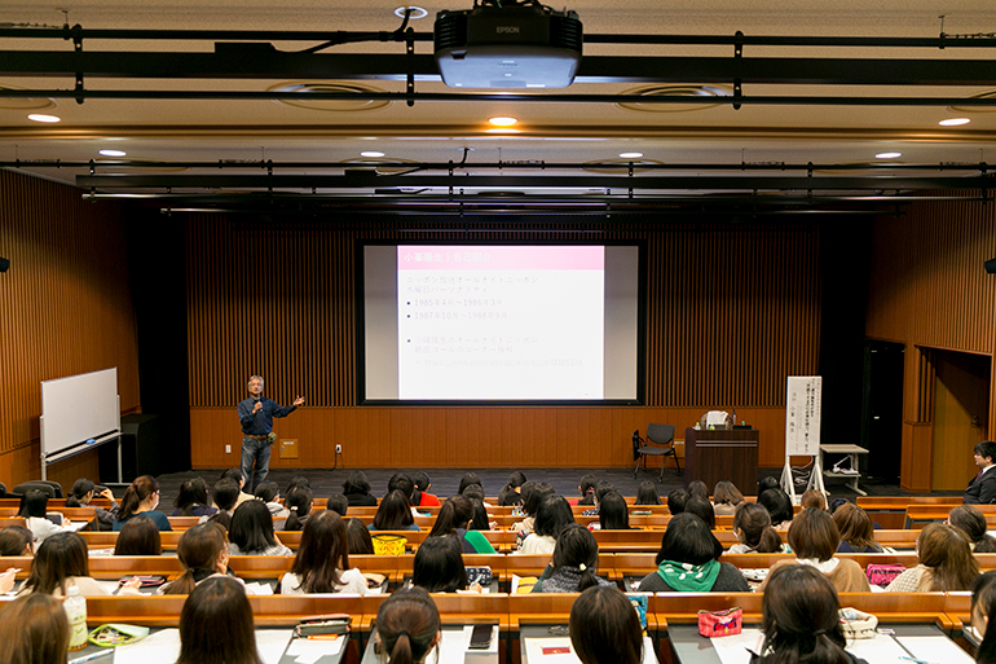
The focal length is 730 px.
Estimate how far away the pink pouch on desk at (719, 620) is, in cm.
335.0
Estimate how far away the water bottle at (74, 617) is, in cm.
321.5
